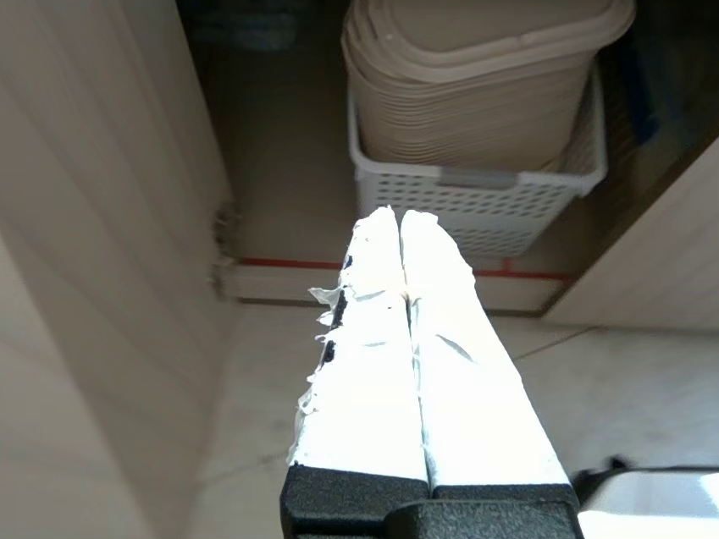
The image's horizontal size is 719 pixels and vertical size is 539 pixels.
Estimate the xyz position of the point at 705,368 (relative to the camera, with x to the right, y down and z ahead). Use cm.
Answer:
(47.8, 13.7, 76.4)

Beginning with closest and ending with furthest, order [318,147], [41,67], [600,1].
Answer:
[41,67]
[600,1]
[318,147]

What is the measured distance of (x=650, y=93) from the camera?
1.908 feet

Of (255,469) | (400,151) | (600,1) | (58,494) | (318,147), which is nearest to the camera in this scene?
(58,494)

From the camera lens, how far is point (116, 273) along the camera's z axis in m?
0.37

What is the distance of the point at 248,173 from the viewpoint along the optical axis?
2.534 ft

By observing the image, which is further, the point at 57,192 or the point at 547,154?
the point at 547,154

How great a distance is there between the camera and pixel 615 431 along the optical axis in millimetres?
723

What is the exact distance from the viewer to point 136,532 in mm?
467

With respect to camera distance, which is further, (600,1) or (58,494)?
(600,1)

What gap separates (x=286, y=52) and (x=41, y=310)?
702 millimetres

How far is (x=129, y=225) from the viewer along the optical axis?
38.3 centimetres

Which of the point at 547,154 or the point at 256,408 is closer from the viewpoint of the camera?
the point at 547,154

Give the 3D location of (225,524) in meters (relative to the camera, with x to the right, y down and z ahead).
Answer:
(-0.160, 0.304, 0.653)

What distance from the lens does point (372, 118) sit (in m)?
0.54

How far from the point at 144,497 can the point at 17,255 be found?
289 millimetres

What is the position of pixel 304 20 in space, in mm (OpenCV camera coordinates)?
(-92, -411, 898)

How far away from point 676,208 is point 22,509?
0.52 meters

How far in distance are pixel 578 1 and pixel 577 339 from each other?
46.9 cm

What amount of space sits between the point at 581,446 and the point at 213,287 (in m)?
0.50

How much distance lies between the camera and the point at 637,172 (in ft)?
1.99

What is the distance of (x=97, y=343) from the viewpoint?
1.178 feet

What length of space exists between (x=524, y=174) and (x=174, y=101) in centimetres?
33.5
